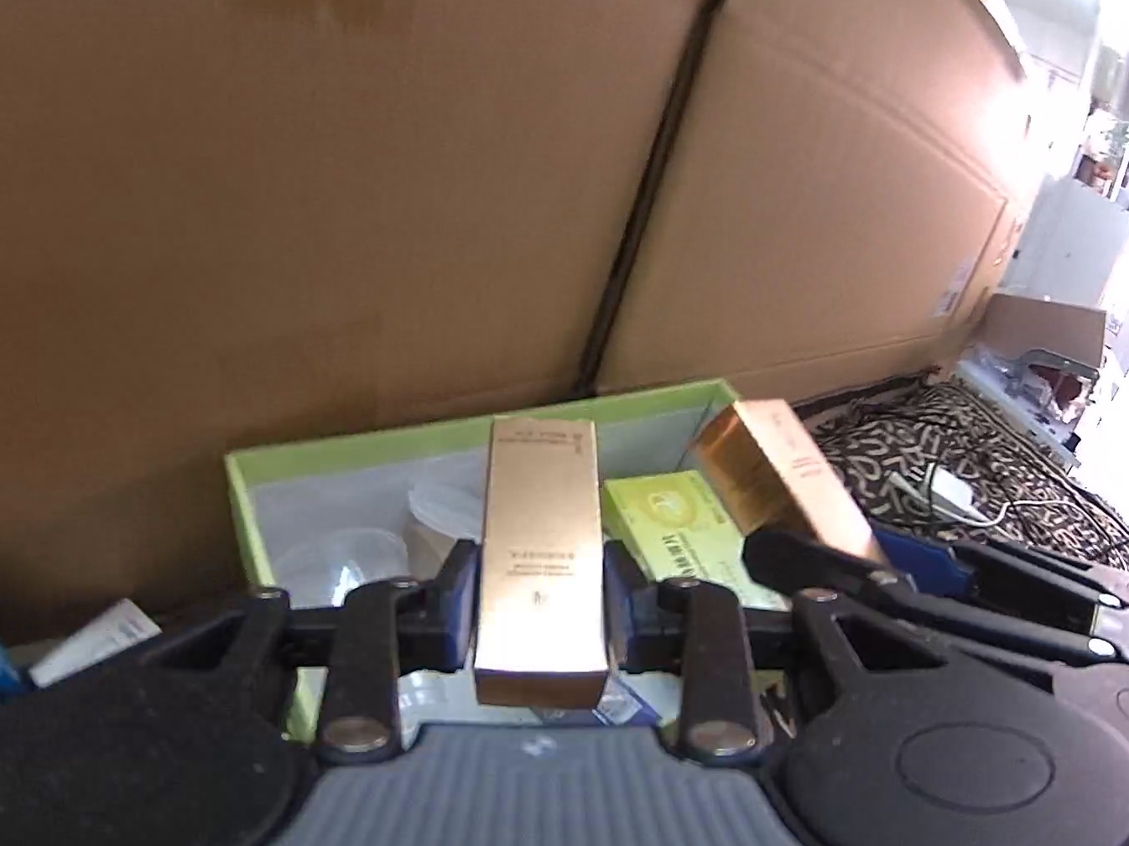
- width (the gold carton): 1.1 inches
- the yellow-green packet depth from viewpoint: 13.4 inches
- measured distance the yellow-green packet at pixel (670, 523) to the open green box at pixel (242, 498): 8.9 inches
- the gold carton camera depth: 5.5 inches
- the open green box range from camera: 8.5 inches
